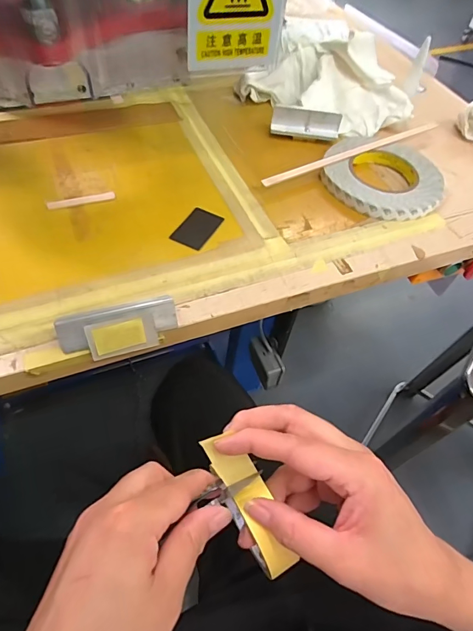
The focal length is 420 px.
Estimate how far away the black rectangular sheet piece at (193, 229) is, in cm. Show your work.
Edge pixels: (169, 238), (223, 218)
Physical size ≈ 6.0 cm
Size in the image = √((223 − 169)² + (238 − 218)²) = 58 px
Depth = focal length × physical size ÷ size in the image = 420 × 6.0 ÷ 58 = 43.4 cm
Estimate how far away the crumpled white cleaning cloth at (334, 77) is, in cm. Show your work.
Edge pixels: (244, 74), (390, 125)
Physical size ≈ 21.6 cm
Size in the image = √((390 − 244)² + (125 − 74)²) = 155 px
Depth = focal length × physical size ÷ size in the image = 420 × 21.6 ÷ 155 = 58.5 cm
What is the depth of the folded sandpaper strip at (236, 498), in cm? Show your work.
Edge pixels: (211, 437), (286, 571)
Physical size ≈ 10.8 cm
Size in the image = √((286 − 211)² + (571 − 437)²) = 154 px
Depth = focal length × physical size ÷ size in the image = 420 × 10.8 ÷ 154 = 29.5 cm
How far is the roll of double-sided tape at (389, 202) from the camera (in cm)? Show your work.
Edge pixels: (321, 169), (444, 192)
Physical size ≈ 15.1 cm
Size in the image = √((444 − 321)² + (192 − 169)²) = 125 px
Depth = focal length × physical size ÷ size in the image = 420 × 15.1 ÷ 125 = 50.7 cm
